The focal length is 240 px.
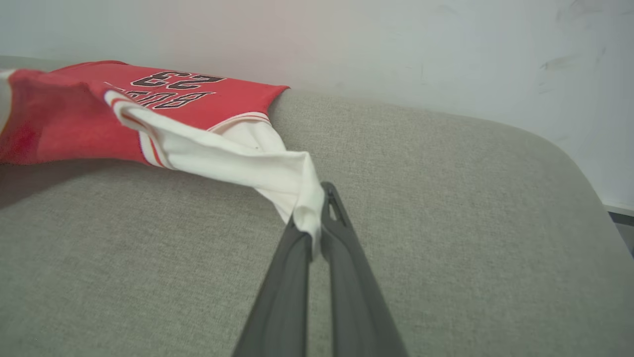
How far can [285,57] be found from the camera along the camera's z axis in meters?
0.455

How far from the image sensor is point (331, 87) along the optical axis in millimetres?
485

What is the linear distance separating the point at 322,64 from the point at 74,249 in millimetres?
430

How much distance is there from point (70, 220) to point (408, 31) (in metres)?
0.475

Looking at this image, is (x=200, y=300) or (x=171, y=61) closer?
(x=200, y=300)

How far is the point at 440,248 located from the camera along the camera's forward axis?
0.603 ft

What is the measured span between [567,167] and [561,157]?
0.018 m

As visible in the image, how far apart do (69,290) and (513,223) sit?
1.109ft

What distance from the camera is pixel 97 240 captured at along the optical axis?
168mm

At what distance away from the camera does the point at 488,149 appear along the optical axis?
0.874ft

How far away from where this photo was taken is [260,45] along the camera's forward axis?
17.59 inches

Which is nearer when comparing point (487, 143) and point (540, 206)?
point (540, 206)

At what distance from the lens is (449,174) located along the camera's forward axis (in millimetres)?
233

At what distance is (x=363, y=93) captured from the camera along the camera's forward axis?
1.574 ft

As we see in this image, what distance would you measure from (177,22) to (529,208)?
60.5cm

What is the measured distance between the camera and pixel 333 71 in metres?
0.458

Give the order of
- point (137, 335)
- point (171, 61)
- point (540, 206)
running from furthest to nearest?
point (171, 61) → point (540, 206) → point (137, 335)

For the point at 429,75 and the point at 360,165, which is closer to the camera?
the point at 360,165

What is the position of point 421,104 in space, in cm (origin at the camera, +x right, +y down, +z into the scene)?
(20.6, -14.1, 47.1)

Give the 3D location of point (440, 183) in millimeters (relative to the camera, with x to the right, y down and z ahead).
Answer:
(116, 6, 225)

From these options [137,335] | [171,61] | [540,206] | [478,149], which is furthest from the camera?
[171,61]

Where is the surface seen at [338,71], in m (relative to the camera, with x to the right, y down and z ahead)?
(0.042, -0.199, 0.456)
